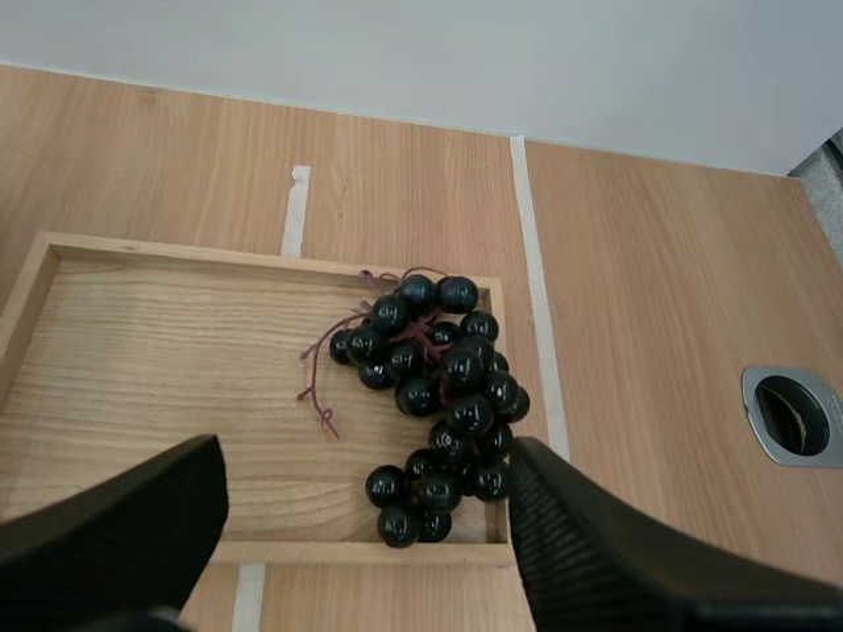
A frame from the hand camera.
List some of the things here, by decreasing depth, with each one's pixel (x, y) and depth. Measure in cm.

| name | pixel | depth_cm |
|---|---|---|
| black grape bunch | [426, 336] | 27.7 |
| wooden tray | [115, 353] | 26.4 |

